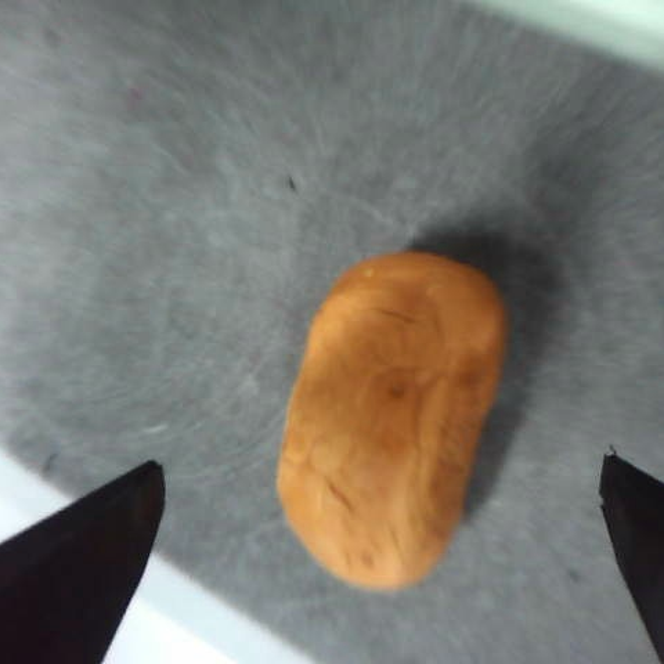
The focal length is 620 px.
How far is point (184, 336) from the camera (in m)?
0.22
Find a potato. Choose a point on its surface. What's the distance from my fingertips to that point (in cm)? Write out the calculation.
Where the fingertips would meet: at (386, 479), depth ≈ 12.3 cm
Potato: at (392, 417), depth ≈ 14.5 cm
Forward = object depth - fingertip depth = 14.5 - 12.3 = 2.2 cm
Right of the fingertips ≈ 0.1 cm
Down from the fingertips ≈ -0.9 cm
Straight-line distance = √(forward² + right² + down²) = √(2.2² + 0.1² + (-0.9)²) = 2.4 cm
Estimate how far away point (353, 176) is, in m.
0.20
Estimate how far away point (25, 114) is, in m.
0.23
